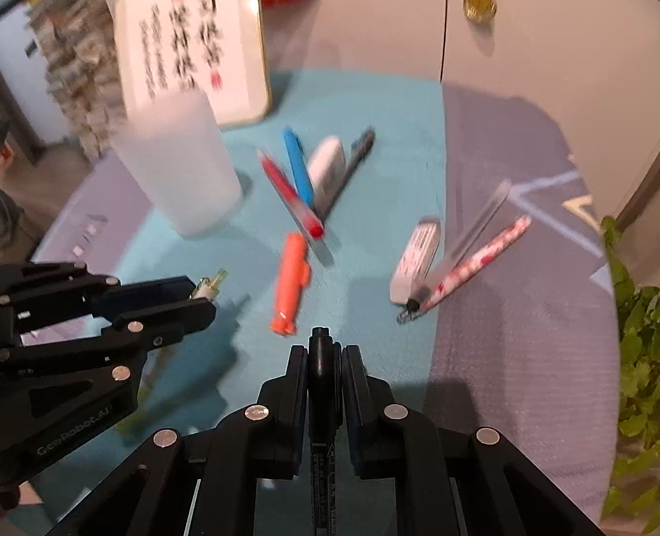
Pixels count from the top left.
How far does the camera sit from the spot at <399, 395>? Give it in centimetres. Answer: 14.8 centimetres
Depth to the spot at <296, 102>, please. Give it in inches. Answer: 12.5 inches
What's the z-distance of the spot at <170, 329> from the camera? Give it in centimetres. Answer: 11.9 centimetres
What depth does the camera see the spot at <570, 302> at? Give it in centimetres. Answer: 16.1 centimetres
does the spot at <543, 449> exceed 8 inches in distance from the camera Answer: no
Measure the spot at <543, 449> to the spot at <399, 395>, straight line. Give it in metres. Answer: 0.097 metres
